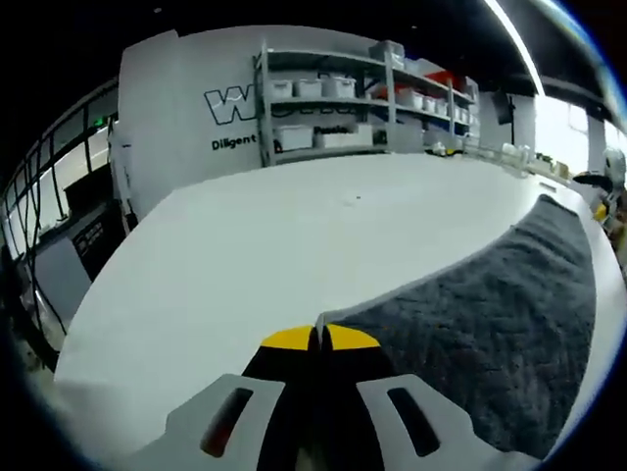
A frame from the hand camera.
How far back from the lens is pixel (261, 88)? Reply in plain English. The distance between the lens and pixel (261, 88) is 1.926 m.
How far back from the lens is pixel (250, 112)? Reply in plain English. The distance between the lens and pixel (250, 112) is 2.043 m.
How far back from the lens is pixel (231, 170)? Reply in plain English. The distance between the lens and pixel (231, 170) is 2.230 m.
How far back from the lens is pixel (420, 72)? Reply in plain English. The distance between the lens and pixel (420, 72) is 2.746 m.
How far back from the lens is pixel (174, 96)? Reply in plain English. The distance between the lens and pixel (174, 96) is 1.521 m.
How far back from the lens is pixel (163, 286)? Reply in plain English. The distance between the lens and pixel (163, 286) is 0.176 m.
